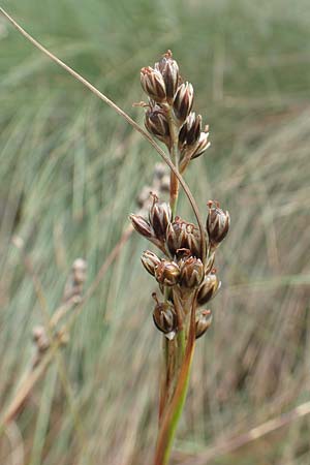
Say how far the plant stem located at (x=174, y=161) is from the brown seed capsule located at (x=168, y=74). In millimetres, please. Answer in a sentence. A string stretched from the plant stem located at (x=174, y=161) to the brown seed capsule located at (x=168, y=74) would measure 8 millimetres.
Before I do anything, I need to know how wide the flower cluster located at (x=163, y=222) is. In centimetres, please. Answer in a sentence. Width-wise, the flower cluster located at (x=163, y=222) comes in at 0.9 centimetres.
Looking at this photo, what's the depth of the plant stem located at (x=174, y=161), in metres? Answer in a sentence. Measured from the camera, the plant stem located at (x=174, y=161) is 0.102 metres away.
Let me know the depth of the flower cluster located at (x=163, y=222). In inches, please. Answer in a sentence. In this image, the depth of the flower cluster located at (x=163, y=222) is roughly 3.9 inches.
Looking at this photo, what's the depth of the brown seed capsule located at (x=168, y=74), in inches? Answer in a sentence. Along the camera's viewing axis, the brown seed capsule located at (x=168, y=74) is 4.1 inches out.
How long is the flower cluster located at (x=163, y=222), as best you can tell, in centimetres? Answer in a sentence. The real-world length of the flower cluster located at (x=163, y=222) comes to approximately 2.5 centimetres.
